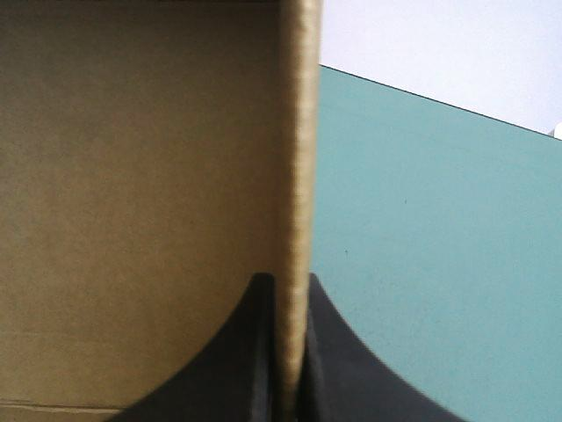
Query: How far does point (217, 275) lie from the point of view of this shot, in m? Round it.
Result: 0.17 m
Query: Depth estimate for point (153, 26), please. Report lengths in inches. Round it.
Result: 6 in
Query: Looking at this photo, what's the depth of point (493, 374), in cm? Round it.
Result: 41 cm
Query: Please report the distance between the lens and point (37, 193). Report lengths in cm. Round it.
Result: 17 cm
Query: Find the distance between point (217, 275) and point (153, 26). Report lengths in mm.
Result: 93 mm
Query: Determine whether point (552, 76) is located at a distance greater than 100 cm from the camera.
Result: no
